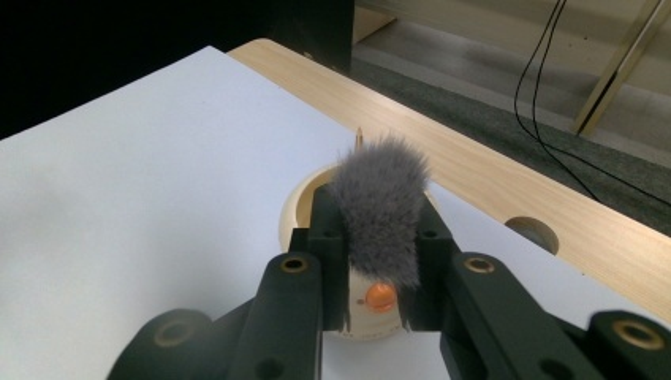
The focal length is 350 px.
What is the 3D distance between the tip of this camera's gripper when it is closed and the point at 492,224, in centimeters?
24.4

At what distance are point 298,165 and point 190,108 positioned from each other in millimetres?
194

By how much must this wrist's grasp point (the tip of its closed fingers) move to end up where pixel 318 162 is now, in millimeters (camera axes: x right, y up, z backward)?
(-27, 36, -267)

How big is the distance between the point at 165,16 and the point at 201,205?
0.787 m

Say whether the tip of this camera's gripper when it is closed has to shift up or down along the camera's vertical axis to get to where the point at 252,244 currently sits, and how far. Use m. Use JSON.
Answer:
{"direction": "down", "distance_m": 0.045}

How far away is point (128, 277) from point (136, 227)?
56 mm

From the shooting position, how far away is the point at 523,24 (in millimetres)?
1212

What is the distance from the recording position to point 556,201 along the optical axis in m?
0.351

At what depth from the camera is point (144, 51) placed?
2.982 ft

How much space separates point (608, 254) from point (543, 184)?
89 mm

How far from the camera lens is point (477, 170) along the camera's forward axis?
15.16 inches

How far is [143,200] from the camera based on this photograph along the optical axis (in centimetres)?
36.0

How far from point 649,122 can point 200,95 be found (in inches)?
67.43

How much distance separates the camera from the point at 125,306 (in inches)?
11.20

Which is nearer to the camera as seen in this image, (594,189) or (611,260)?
(611,260)

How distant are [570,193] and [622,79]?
43.81 inches

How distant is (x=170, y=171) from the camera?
0.385 m

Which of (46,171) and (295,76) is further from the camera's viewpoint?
(295,76)

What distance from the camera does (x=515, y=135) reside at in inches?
54.30

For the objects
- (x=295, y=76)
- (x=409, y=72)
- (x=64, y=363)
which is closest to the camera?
(x=64, y=363)

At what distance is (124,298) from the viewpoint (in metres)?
0.289

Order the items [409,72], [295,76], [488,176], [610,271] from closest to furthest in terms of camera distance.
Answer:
[610,271], [488,176], [295,76], [409,72]

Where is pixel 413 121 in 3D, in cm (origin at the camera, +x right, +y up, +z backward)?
(10.2, 8.8, -44.7)

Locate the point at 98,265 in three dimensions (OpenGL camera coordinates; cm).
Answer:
(-21.6, -7.0, -31.2)

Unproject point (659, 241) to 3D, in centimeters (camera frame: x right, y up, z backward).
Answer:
(29.8, -4.8, -31.4)

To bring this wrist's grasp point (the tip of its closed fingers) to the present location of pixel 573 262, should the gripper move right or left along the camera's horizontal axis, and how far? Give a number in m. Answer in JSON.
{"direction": "right", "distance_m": 0.206}

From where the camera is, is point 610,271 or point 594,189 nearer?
point 610,271
